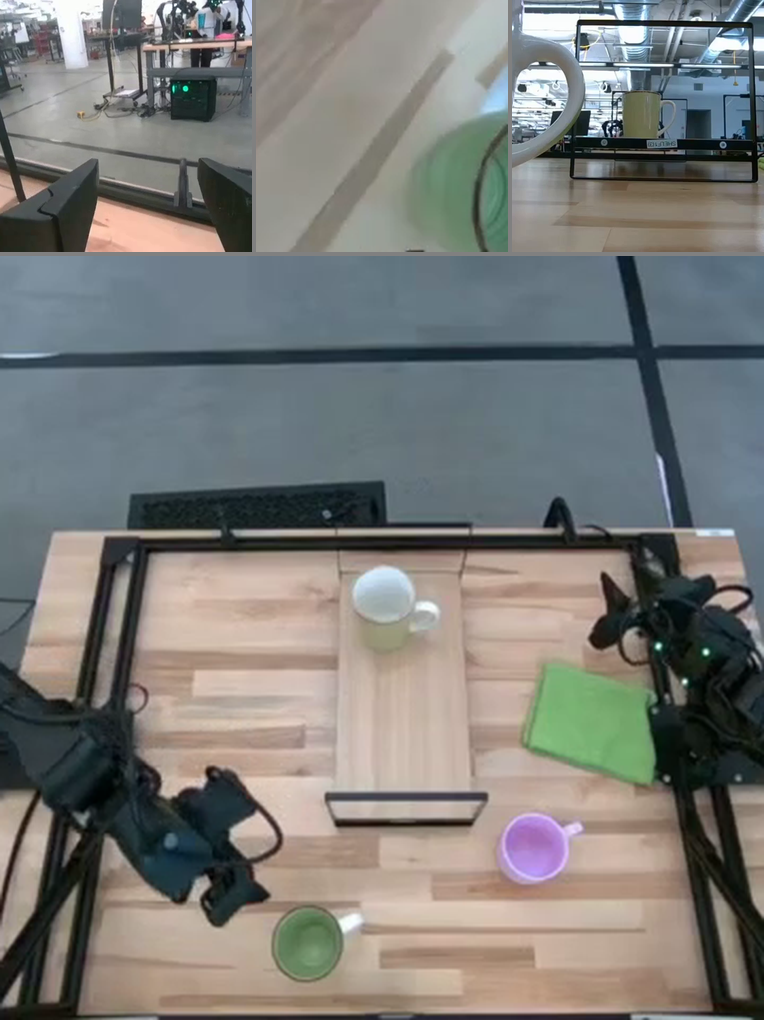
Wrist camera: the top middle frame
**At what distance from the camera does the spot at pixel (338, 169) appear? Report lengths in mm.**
The depth is 302 millimetres.

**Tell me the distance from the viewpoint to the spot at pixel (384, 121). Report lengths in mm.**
Around 312 millimetres.

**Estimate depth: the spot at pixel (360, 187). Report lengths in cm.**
Roughly 30.7 centimetres from the viewpoint.

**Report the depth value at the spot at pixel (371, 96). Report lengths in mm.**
311 millimetres, roughly.

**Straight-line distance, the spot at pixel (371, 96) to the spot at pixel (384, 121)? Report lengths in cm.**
Around 1.6 centimetres.

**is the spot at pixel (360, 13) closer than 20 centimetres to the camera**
No

